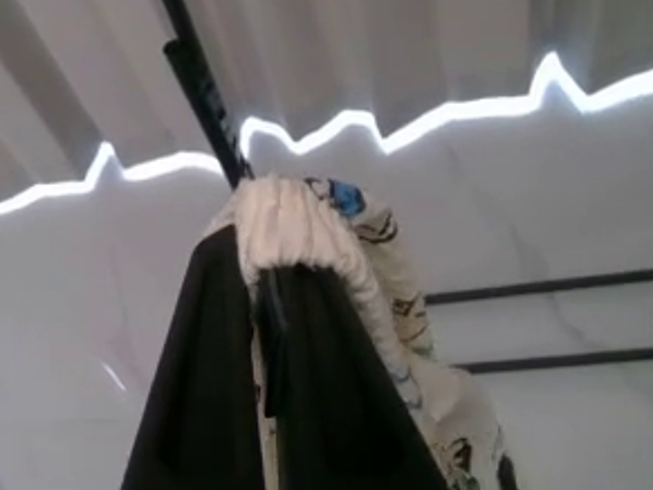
Input: Which has the larger depth value, the surface at (474, 356) or the surface at (263, 131)?
Output: That would be the surface at (263, 131).
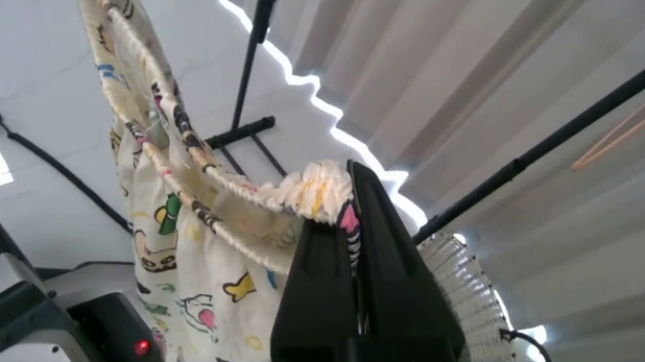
Input: Which has the larger depth value, the surface at (456, 99) or the surface at (67, 237)?
Output: That would be the surface at (456, 99).
